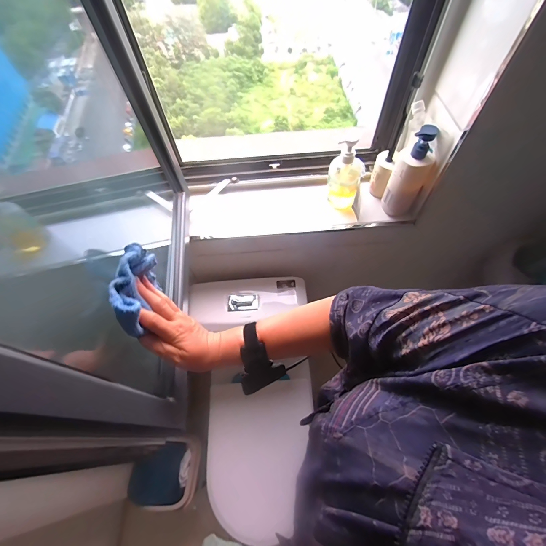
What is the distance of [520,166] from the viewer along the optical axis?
0.570 m

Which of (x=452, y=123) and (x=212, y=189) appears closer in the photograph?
(x=452, y=123)

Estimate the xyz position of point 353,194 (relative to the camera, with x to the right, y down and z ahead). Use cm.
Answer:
(21.3, -20.7, 74.0)

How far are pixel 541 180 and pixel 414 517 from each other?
2.206 feet

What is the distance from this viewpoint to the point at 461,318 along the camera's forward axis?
22.1cm

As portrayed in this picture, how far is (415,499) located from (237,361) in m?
0.261

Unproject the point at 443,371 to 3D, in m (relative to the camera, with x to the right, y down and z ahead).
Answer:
(0.129, 0.075, 0.212)

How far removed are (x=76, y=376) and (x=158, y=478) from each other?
3.118 ft

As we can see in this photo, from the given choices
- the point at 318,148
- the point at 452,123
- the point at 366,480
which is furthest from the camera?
the point at 318,148

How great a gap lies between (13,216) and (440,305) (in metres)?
0.879

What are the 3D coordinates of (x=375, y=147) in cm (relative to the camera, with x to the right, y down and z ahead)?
(28.7, -35.2, 78.3)

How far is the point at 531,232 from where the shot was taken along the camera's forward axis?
67.0cm

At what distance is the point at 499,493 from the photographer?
15.5 centimetres

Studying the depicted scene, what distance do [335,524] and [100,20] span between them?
662 millimetres

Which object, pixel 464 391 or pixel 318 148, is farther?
pixel 318 148

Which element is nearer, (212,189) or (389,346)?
(389,346)

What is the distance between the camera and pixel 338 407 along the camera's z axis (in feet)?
1.034

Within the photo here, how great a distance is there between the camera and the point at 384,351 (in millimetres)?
297

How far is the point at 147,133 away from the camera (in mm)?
538

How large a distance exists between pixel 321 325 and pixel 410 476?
19.9cm

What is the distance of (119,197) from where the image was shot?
31.58 inches

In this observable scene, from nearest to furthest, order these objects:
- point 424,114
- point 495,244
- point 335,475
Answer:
point 335,475 → point 424,114 → point 495,244

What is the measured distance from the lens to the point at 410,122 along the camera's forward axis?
638 mm
